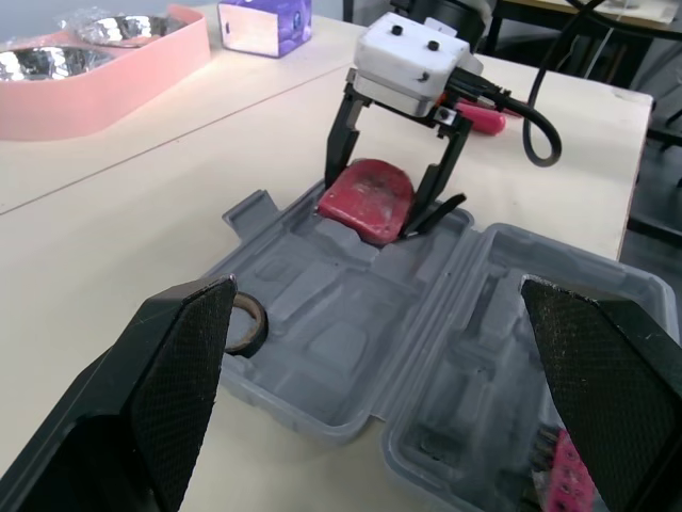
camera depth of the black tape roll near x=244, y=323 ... 9.0in.
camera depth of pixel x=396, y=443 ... 7.0in.
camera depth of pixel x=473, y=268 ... 10.5in.
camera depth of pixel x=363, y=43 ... 7.9in.
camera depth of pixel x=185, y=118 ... 17.4in.
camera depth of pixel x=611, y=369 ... 2.7in.
